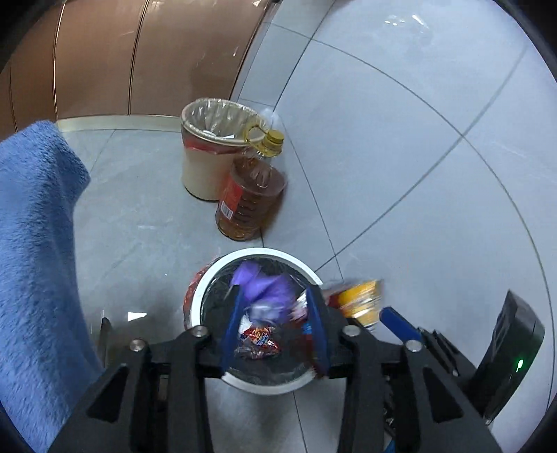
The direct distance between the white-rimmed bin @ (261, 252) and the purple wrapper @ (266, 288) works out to 22.3 centimetres.
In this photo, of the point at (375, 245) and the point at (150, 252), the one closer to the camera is the point at (375, 245).
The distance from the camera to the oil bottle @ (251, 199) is 53.6 centimetres.
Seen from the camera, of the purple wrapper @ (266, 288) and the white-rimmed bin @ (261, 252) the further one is the white-rimmed bin.
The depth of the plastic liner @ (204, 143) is 49.7 centimetres.
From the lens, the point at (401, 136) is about 25.0 centimetres away.
